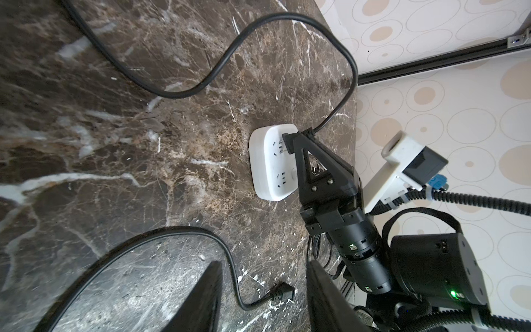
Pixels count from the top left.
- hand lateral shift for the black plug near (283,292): 32 mm to the right
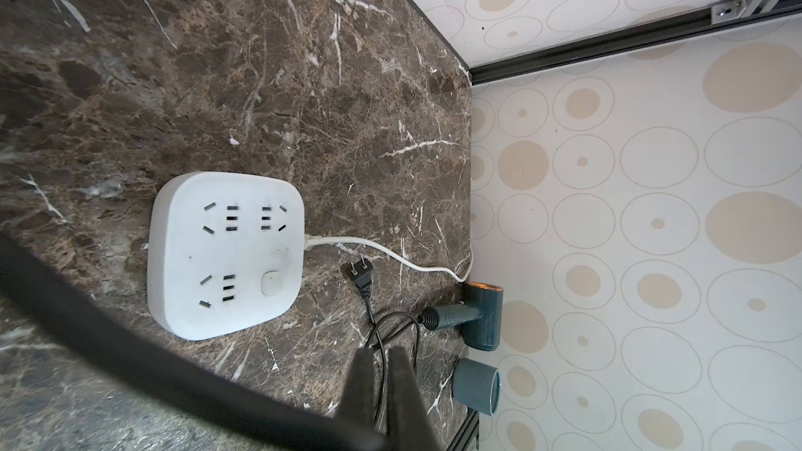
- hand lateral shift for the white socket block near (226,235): 96 mm to the left
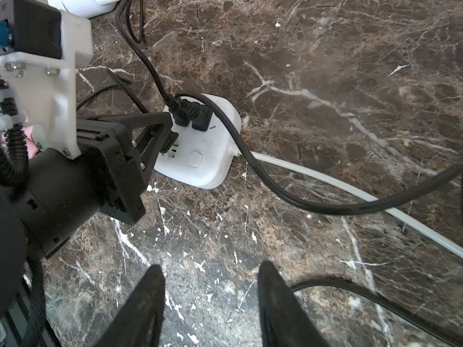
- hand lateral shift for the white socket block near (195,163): 17 mm to the left
